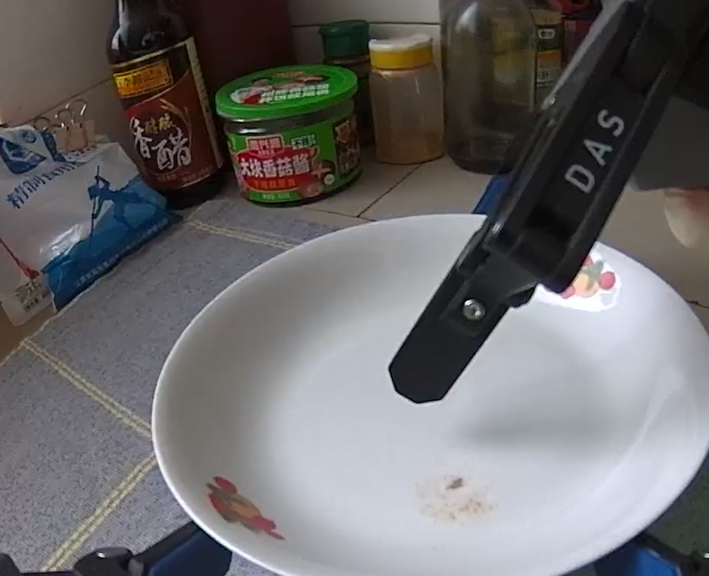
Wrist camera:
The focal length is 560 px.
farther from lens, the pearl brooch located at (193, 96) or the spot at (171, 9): Not in view
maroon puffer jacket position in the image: Not in view
farther from camera (the spot at (119, 490) vs the spot at (448, 307)): The spot at (119, 490)
the spot at (502, 389) / the spot at (130, 241) distance: 12 inches
